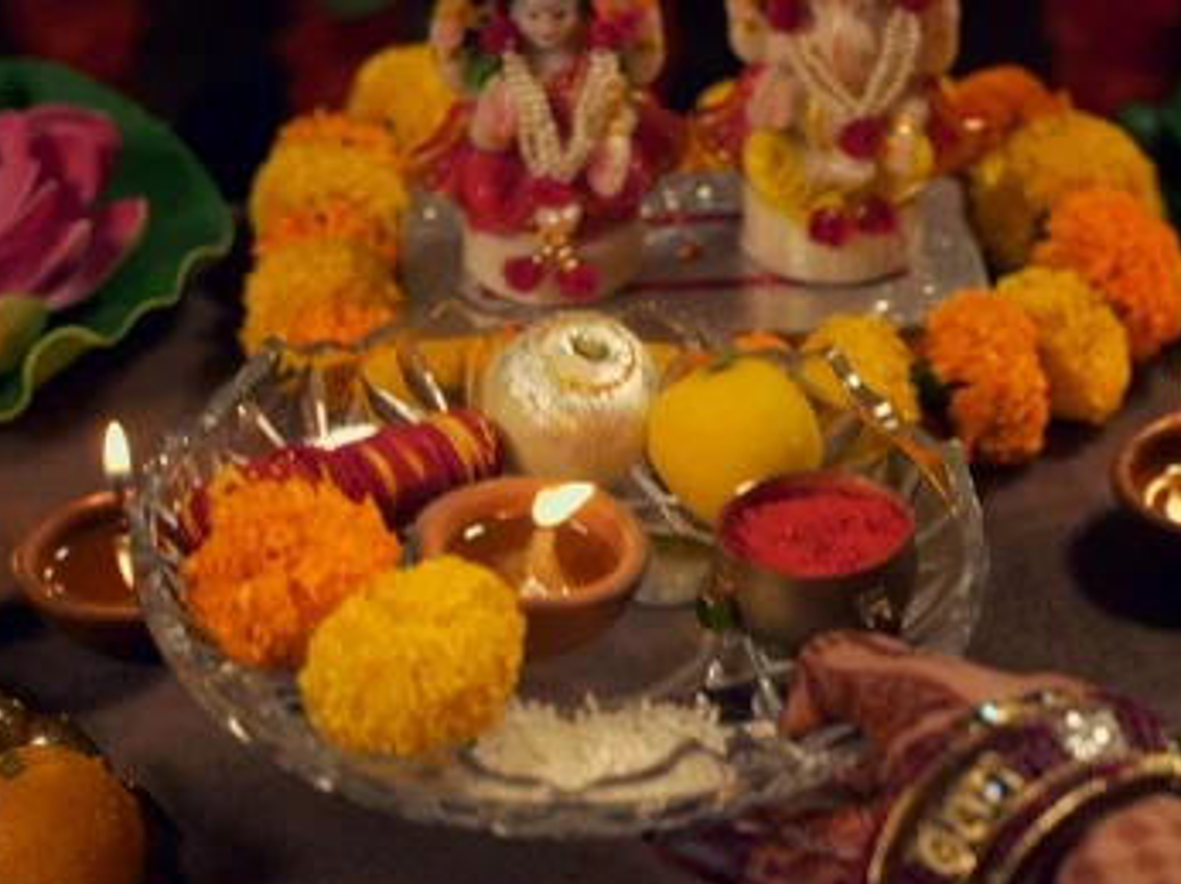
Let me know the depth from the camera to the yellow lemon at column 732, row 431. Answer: Roughly 109.1 cm.
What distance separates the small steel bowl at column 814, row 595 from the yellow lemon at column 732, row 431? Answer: Roughly 7.9 cm in a straight line.
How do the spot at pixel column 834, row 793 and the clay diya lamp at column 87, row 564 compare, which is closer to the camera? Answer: The nearer one is the spot at pixel column 834, row 793.
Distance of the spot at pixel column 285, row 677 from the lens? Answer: 103.1 cm, roughly.
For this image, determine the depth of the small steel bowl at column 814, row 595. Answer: Depth: 103.2 cm.
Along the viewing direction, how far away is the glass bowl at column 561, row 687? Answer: 106.8 cm or so.
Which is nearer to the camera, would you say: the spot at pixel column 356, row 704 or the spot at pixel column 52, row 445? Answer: It looks like the spot at pixel column 356, row 704 is nearer.
